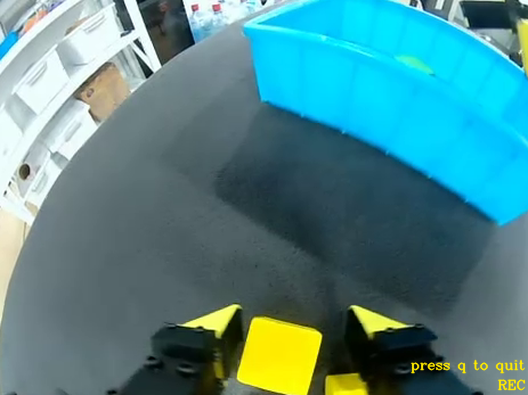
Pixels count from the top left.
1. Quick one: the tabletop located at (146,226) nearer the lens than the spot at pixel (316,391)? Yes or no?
no
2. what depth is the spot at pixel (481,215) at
roughly 0.122 metres
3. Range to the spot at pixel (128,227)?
roughly 0.153 metres
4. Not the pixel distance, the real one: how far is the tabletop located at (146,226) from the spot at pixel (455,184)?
roughly 0.213 metres
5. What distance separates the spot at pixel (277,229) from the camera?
roughly 0.139 metres
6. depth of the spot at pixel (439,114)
roughly 0.098 metres
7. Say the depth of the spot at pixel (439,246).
roughly 0.119 metres
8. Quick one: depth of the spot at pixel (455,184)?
roughly 0.124 metres
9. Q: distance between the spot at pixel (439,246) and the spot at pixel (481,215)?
roughly 0.053 metres
